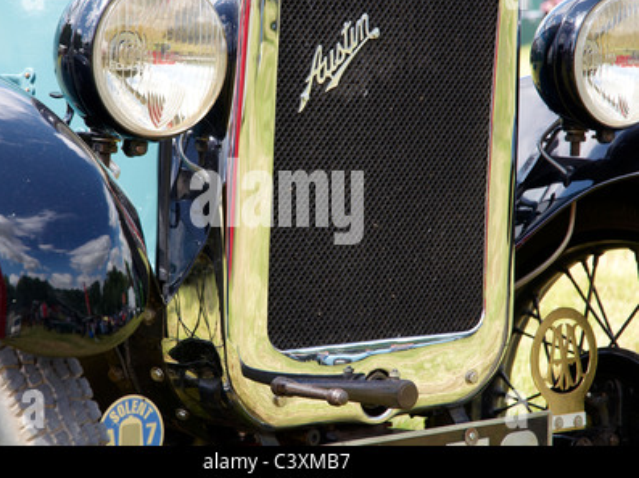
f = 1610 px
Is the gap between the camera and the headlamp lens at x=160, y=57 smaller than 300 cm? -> yes
